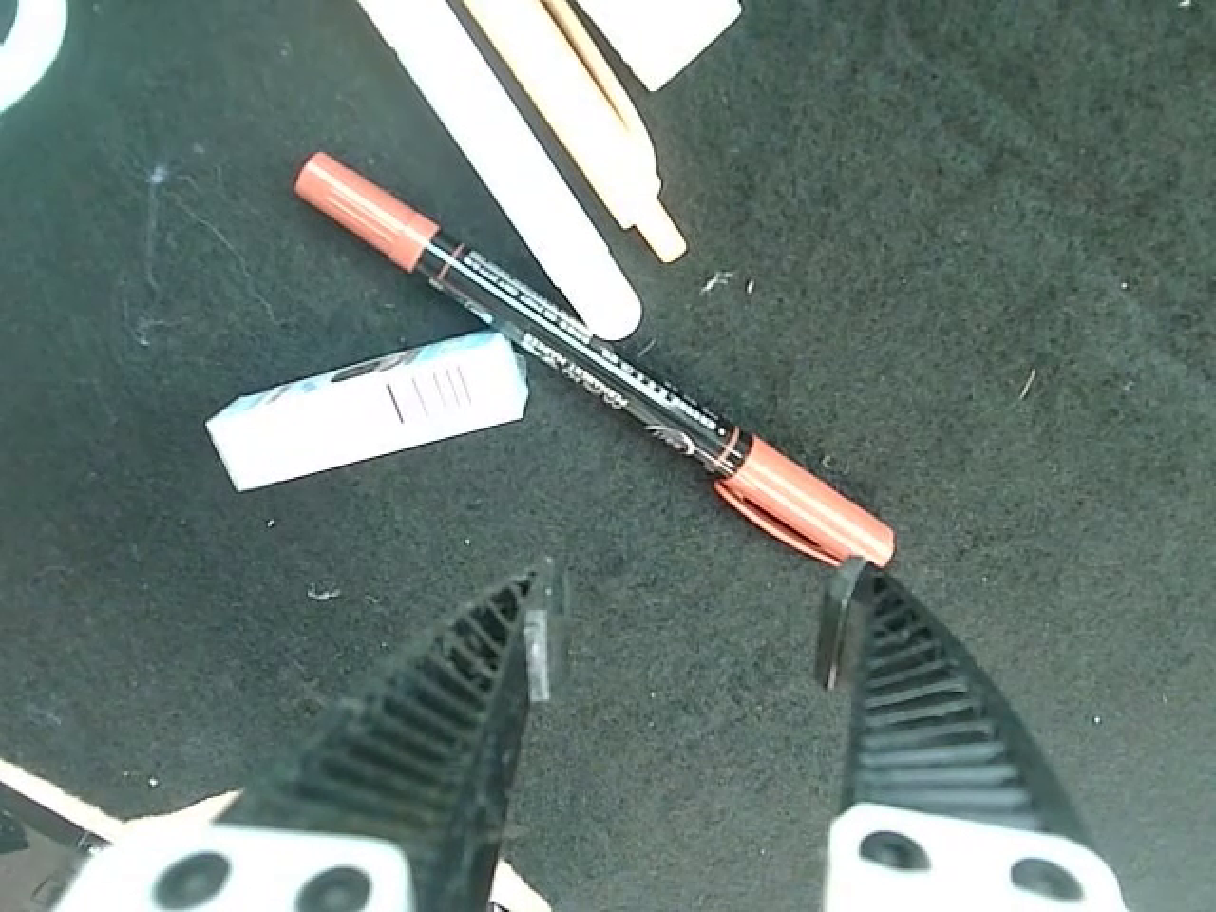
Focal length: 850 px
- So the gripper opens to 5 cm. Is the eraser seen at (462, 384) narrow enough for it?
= yes
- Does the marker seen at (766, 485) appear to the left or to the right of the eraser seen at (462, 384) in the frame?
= right
